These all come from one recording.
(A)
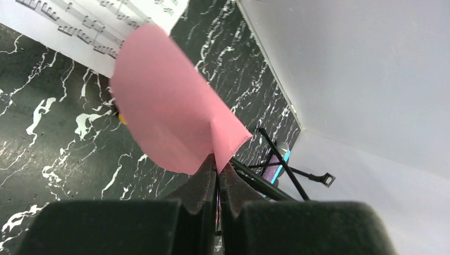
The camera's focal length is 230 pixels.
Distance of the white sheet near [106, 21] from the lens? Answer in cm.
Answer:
About 29.7 centimetres from the camera.
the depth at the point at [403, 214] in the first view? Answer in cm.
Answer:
81.8 centimetres or so.
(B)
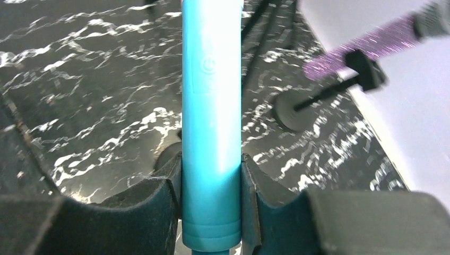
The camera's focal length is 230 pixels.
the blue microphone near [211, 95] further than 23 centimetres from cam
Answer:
No
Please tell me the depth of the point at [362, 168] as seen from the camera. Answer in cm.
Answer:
I'd say 60.7 centimetres.
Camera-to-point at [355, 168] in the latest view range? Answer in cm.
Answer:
59.8 centimetres or so.
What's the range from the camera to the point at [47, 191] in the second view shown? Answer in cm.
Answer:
The point at [47, 191] in the second view shown sits about 36.5 centimetres away.
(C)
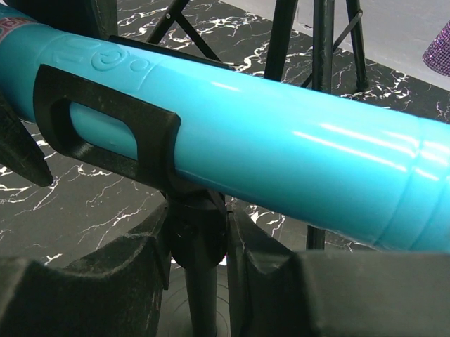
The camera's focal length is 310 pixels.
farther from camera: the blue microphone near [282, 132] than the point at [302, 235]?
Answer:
No
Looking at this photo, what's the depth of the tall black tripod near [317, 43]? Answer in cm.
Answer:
It's 20.2 centimetres away.
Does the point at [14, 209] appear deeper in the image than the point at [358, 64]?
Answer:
No
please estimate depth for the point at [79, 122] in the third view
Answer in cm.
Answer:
Somewhere near 8.5 centimetres.
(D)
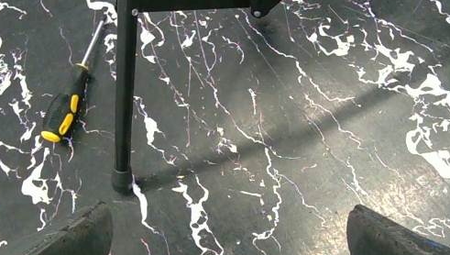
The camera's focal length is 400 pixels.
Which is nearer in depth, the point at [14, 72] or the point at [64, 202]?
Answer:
the point at [64, 202]
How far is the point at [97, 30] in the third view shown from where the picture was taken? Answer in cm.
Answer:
Its depth is about 10.7 centimetres.
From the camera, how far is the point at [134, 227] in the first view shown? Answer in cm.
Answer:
I'd estimate 3.1 centimetres.
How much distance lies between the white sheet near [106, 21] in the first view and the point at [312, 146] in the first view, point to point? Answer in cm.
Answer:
Around 97.5 centimetres.
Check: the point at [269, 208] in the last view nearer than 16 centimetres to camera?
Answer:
No
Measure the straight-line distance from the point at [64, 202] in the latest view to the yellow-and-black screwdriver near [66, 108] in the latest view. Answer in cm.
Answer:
approx 9.2 centimetres
